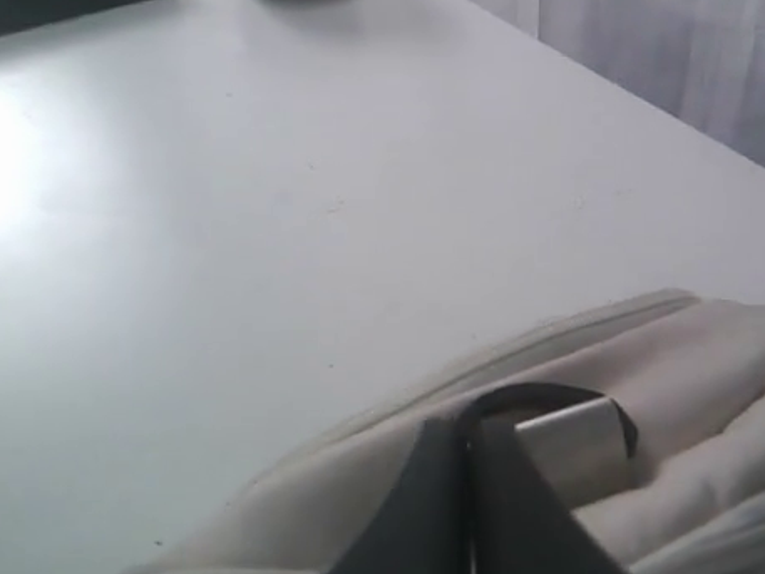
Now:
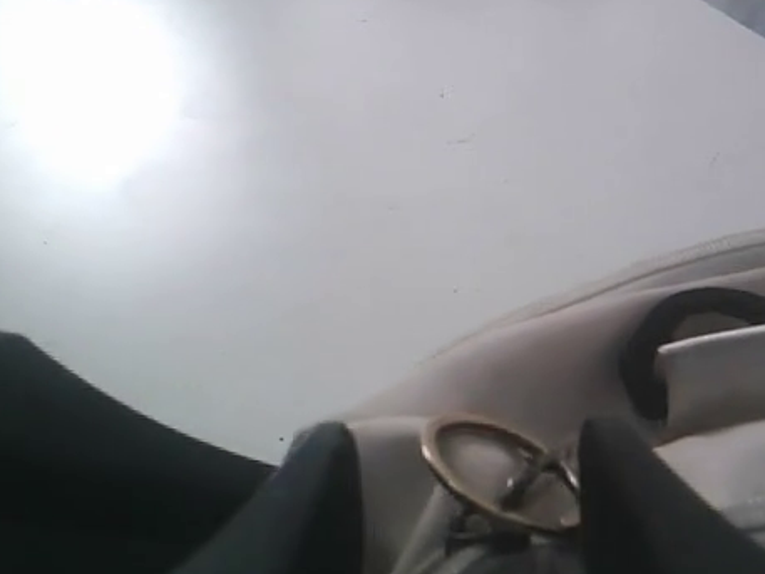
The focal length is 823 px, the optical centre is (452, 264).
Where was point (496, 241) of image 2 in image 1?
[371, 308]
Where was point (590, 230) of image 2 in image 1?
[462, 286]
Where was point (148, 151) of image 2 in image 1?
[8, 250]
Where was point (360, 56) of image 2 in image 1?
[227, 130]
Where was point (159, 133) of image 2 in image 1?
[20, 229]
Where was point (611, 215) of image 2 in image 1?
[482, 269]
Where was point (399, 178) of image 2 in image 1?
[272, 252]
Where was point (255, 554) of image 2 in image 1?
on the gripper
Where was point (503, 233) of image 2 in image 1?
[377, 299]
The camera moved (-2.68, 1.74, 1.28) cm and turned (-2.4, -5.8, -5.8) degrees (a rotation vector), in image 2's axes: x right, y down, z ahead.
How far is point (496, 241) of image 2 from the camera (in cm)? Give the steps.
Same point in image 1: (371, 308)
Lens distortion: small
Corrected for the turn = (371, 308) rotated by (2.4, 5.8, 5.8) degrees = (452, 269)
Disparity in x = 452 - 496 = -44 px
Pixels from centre = 452 - 452 = 0 px
Depth = (focal length * move right - pixels from centre * move ahead) / disparity = (823 * (-2.68) - 0 * 1.28) / (-44) = (-2205.64 - 0) / (-44) = -2205.64 / (-44) = 50.1 cm
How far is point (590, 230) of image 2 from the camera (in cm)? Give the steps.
Same point in image 1: (462, 286)
Lens distortion: small
Corrected for the turn = (462, 286) rotated by (2.4, 5.8, 5.8) degrees = (545, 257)
Disparity in x = 545 - 590 = -45 px
Pixels from centre = 545 - 452 = 93 px
Depth = (focal length * move right - pixels from centre * move ahead) / disparity = (823 * (-2.68) - 93 * 1.28) / (-45) = (-2205.64 - 119.04) / (-45) = -2324.68 / (-45) = 51.7 cm
